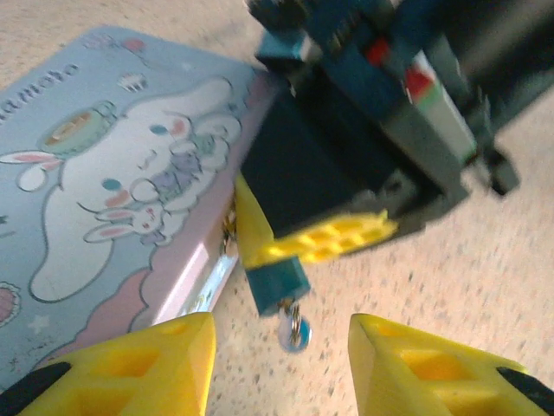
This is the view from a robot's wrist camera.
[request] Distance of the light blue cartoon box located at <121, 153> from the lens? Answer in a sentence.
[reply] The camera sees the light blue cartoon box located at <121, 153> at a depth of 14.6 centimetres.
